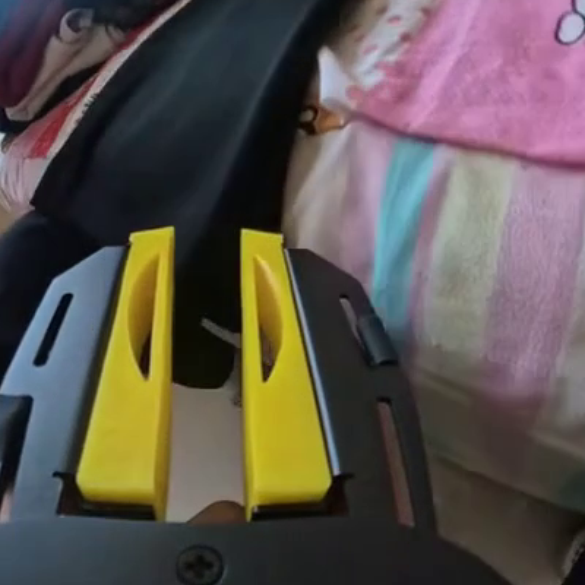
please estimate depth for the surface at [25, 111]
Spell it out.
sixty-one centimetres
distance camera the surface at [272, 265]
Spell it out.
eleven centimetres
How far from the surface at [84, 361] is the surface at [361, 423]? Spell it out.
five centimetres
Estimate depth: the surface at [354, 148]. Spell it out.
nineteen centimetres
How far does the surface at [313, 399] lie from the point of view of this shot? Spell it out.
eight centimetres
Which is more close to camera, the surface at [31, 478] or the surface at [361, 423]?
the surface at [31, 478]
